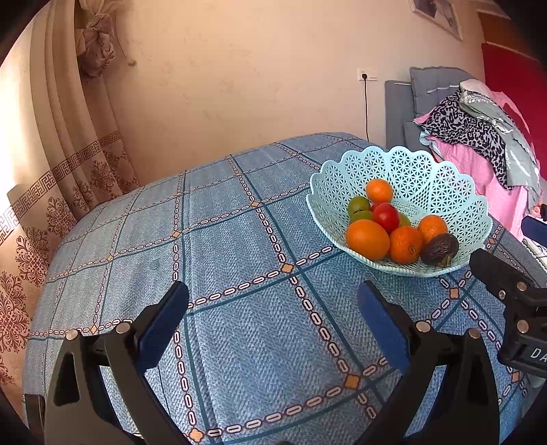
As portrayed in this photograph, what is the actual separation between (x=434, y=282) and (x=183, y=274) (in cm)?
27.5

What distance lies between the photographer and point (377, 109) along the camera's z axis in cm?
120.6

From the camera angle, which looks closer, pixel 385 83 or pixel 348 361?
pixel 348 361

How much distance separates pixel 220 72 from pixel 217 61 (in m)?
0.066

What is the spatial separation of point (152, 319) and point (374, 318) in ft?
0.328

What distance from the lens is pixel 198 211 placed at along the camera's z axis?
0.321 m

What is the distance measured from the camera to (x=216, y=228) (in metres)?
0.288

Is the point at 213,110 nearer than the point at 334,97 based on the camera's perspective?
Yes

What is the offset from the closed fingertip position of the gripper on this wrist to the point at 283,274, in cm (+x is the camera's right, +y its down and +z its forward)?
(1.3, 1.6, 8.0)

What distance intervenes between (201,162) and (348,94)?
3.344 ft

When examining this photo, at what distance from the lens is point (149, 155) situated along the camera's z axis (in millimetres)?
984

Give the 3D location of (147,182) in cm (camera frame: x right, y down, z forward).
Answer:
(-71.7, -24.3, 105.9)

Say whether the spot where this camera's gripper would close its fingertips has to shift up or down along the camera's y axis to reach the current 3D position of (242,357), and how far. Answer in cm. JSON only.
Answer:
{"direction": "down", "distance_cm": 7.5}

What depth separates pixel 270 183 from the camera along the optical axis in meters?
0.353

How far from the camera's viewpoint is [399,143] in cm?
125.5

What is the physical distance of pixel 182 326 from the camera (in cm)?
17.6

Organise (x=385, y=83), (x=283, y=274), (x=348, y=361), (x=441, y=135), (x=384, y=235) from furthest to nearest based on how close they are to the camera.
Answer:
(x=385, y=83) → (x=441, y=135) → (x=283, y=274) → (x=384, y=235) → (x=348, y=361)

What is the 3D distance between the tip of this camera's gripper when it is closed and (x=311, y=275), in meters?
0.084

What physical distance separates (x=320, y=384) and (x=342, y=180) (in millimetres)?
241

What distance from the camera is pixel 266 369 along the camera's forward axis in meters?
0.138

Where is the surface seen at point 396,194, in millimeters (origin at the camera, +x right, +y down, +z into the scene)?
(178, -42, 259)

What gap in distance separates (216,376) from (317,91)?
1.344 metres

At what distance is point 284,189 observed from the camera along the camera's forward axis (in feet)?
1.099

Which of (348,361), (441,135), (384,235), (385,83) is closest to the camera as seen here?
(348,361)

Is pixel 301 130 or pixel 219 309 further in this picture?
pixel 301 130

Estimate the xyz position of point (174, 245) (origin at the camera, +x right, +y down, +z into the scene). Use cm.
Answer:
(-13.4, 2.8, 27.0)

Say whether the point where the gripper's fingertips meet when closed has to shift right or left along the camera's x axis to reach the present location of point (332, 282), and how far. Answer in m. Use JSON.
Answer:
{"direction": "right", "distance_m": 0.059}
